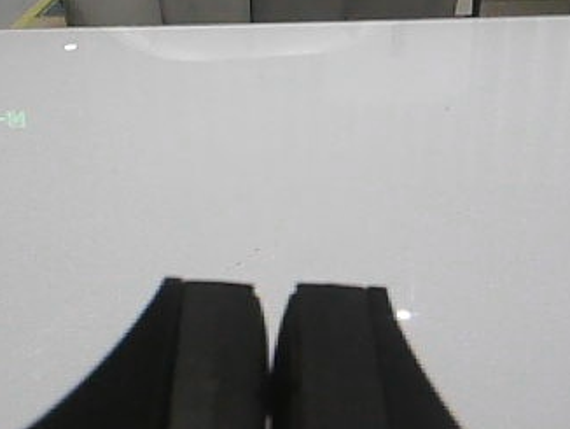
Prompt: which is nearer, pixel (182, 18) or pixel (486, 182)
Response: pixel (486, 182)

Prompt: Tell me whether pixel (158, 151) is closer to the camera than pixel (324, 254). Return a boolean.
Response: false

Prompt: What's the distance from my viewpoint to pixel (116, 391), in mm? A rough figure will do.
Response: 89 millimetres

